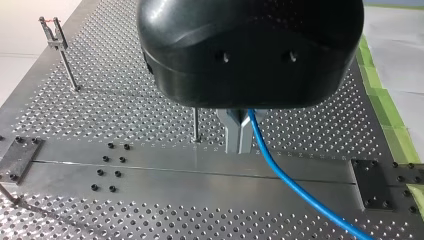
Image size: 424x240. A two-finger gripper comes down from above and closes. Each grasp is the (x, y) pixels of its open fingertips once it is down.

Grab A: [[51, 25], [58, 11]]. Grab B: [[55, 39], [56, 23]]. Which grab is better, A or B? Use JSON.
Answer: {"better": "B", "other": "misses"}

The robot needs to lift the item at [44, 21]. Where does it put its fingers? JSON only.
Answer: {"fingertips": [[39, 34], [67, 31]]}

